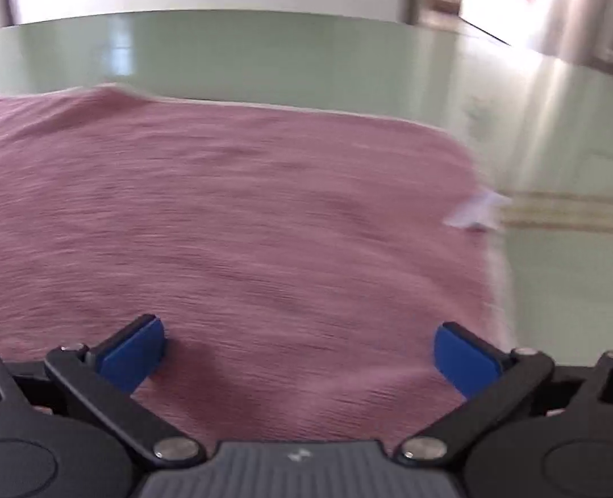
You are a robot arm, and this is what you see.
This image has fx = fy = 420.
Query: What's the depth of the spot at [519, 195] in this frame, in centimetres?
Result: 24.5 centimetres.
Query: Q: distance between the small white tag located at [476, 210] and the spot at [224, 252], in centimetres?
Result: 13.9 centimetres.
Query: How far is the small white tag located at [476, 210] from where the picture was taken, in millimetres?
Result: 226 millimetres.
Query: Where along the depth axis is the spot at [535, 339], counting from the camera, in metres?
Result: 0.171 metres.
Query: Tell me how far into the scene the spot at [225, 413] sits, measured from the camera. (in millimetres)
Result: 142 millimetres.
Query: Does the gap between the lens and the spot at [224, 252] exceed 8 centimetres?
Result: Yes.
